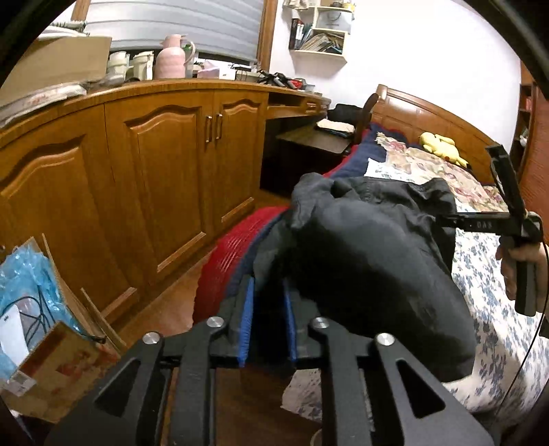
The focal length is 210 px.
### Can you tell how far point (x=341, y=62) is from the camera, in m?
1.417 meters

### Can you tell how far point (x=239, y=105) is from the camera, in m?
0.692 meters

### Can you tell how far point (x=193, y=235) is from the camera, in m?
0.778 meters

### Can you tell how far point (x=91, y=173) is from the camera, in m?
0.340 meters

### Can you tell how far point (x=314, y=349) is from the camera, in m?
0.070 meters

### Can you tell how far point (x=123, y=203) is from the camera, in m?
0.457 meters

